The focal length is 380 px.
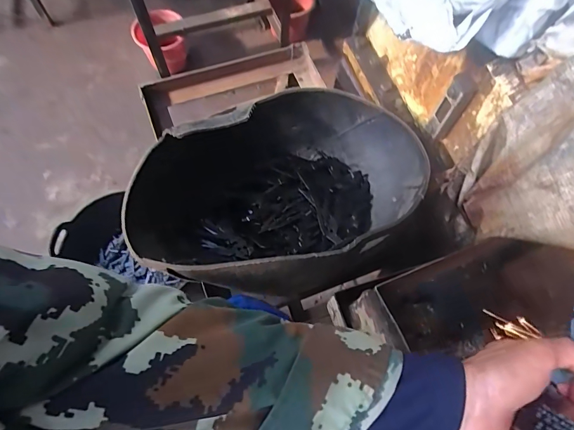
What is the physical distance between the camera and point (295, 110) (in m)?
0.669

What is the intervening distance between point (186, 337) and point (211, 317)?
0.077 ft

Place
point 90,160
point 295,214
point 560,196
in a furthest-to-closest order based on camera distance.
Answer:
point 90,160 > point 295,214 > point 560,196

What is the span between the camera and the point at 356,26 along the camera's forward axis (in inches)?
29.50

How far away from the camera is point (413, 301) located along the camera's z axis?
22.17 inches

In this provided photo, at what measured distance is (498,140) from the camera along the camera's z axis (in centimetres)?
44.9

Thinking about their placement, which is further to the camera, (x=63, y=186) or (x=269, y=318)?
(x=63, y=186)

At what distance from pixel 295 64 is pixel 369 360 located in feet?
2.520

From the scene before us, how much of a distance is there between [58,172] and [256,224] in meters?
1.330

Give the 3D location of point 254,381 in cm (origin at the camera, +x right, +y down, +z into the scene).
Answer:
(-2.1, 11.0, 24.6)

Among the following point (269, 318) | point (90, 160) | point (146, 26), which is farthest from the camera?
point (90, 160)

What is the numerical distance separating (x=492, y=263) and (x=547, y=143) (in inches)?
8.83

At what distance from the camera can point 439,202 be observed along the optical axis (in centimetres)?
57.5

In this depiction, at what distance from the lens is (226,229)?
665mm

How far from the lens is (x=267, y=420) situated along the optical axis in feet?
0.802

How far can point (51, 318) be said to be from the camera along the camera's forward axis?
212 mm

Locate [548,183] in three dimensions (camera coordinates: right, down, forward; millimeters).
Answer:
(266, -32, 379)

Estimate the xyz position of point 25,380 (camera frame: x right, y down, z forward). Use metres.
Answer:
(-0.140, 0.089, 0.201)

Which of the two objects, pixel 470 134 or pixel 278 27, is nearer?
pixel 470 134

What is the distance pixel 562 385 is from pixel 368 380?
173 millimetres

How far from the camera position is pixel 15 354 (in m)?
0.199

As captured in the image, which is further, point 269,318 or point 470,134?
point 470,134

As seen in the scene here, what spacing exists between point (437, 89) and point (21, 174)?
1716 millimetres
